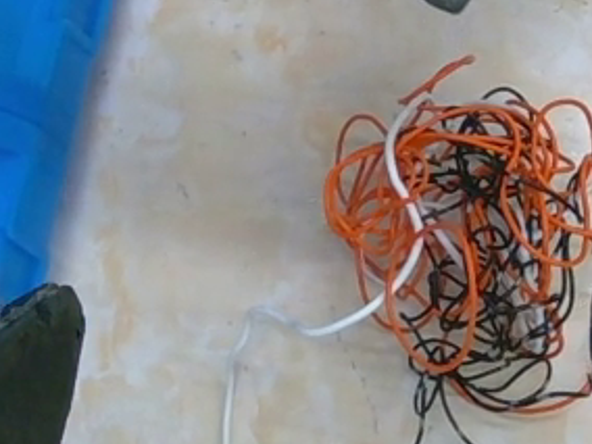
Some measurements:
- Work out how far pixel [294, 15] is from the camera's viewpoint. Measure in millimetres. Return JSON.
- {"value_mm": 376}
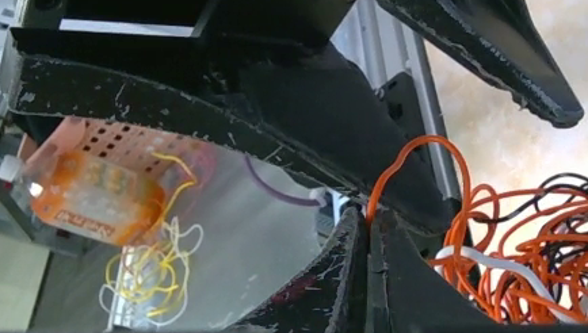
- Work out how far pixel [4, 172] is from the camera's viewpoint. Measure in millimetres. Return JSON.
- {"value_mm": 834}
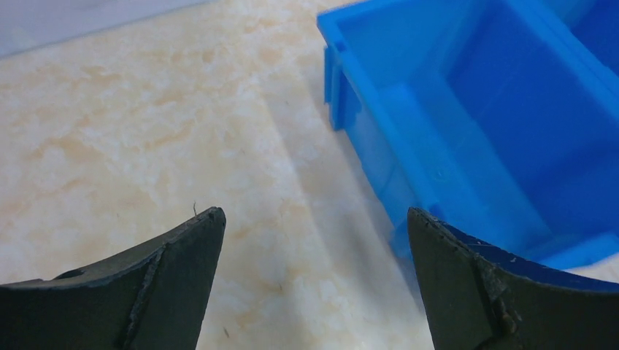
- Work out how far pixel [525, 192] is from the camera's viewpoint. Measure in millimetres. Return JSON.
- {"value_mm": 289}
